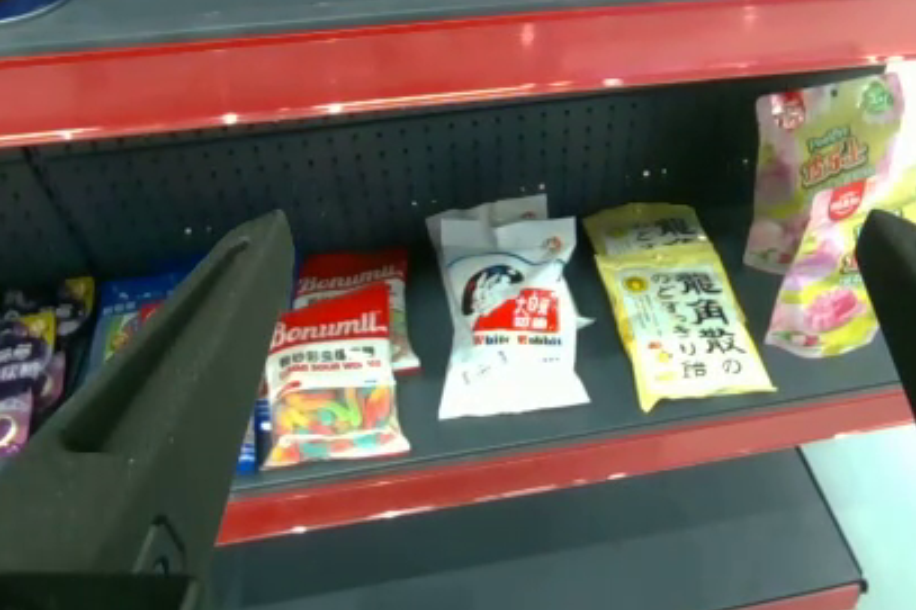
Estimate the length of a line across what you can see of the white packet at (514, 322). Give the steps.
Physical size ≈ 19.8 cm
Edge pixels: (514, 223), (514, 410)
Apparent size = 410 − 223 = 187 px
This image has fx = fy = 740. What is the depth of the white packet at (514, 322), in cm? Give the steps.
Distance from the camera = focal length × physical size ÷ apparent size = 740 × 19.8 ÷ 187 = 78.4 cm
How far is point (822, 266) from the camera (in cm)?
68.4
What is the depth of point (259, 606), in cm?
99.6
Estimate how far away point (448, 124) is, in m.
0.800
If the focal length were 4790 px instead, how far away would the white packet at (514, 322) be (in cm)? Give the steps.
Distance from the camera = focal length × physical size ÷ apparent size = 4790 × 19.8 ÷ 187 = 507.2 cm
